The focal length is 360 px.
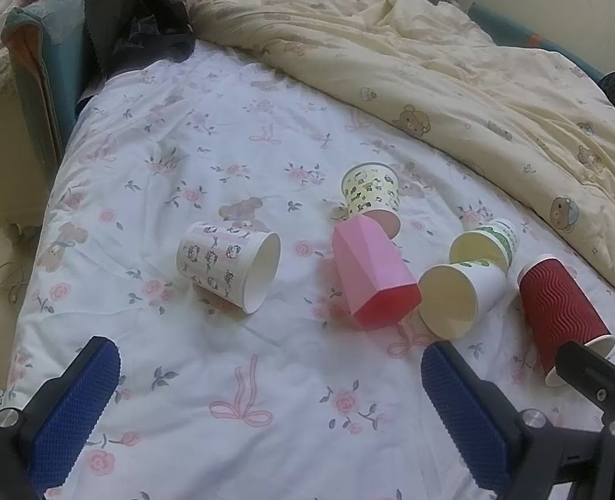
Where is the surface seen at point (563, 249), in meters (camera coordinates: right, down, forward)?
(0.385, 0.003, 0.434)

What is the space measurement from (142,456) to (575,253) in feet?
1.936

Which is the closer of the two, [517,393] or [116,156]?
[517,393]

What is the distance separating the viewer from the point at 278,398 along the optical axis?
0.860ft

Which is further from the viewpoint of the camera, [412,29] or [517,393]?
[412,29]

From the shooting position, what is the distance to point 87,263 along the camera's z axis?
0.289 meters

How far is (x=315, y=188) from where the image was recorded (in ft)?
1.480

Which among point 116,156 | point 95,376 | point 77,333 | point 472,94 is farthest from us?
point 472,94

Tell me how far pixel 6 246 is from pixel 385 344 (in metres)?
1.101

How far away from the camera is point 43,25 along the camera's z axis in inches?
12.10

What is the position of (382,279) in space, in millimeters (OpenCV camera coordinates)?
(62, 24, 289)

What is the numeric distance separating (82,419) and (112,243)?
0.280 meters

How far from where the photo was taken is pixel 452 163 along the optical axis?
1.738ft

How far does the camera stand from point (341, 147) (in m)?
0.532

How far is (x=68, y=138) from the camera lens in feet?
1.466

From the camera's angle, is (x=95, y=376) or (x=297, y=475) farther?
(x=297, y=475)

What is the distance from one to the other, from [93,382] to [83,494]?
0.167 m

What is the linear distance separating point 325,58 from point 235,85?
18.3 cm

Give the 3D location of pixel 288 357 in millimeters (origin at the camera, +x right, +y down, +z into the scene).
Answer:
(-14, 90, 289)

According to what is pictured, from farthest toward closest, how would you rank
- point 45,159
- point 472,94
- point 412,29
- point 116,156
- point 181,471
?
1. point 412,29
2. point 472,94
3. point 45,159
4. point 116,156
5. point 181,471

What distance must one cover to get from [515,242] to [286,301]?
0.894 ft

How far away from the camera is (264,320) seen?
30.8 centimetres

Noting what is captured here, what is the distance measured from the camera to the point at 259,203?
0.413 metres
